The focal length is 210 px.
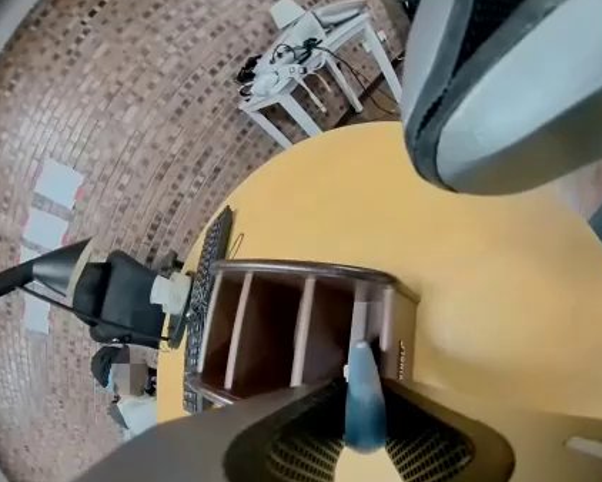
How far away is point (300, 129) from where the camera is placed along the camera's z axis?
1697mm

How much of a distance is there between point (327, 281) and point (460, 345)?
0.122 m

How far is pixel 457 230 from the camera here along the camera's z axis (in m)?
0.171

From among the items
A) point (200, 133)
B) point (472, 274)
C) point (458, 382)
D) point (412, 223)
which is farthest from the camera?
point (200, 133)

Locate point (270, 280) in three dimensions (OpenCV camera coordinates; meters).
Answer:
(-0.025, 0.030, 0.172)

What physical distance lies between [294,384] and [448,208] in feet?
0.694

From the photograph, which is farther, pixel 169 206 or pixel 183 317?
pixel 169 206

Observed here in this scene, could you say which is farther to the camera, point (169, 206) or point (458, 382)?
point (169, 206)

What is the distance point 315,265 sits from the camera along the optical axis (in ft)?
0.467

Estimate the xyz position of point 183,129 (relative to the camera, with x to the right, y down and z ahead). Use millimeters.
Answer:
(-793, -736, 1355)

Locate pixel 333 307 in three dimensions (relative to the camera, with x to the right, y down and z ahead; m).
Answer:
(0.023, 0.050, 0.157)

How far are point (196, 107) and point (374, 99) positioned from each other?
1.417 m

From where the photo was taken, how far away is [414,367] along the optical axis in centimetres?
14.6

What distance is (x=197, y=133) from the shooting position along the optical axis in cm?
141.3

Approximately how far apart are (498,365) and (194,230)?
1805 millimetres

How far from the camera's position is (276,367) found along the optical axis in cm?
16.4

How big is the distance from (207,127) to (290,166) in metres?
1.306

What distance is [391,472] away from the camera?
0.368ft

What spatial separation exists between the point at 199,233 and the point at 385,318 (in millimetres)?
1738

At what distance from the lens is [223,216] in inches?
21.22

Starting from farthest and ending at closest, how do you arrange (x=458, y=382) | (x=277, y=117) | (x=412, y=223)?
(x=277, y=117)
(x=412, y=223)
(x=458, y=382)

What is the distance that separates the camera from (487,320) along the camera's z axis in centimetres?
12.0

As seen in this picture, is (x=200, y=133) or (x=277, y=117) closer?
(x=200, y=133)
